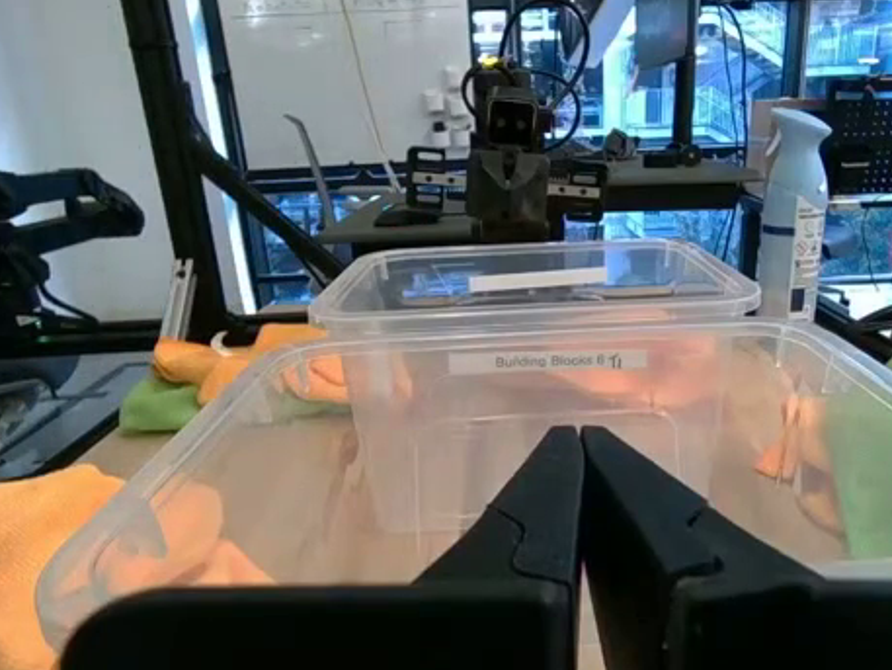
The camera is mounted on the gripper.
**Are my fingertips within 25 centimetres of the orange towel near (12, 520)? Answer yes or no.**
no

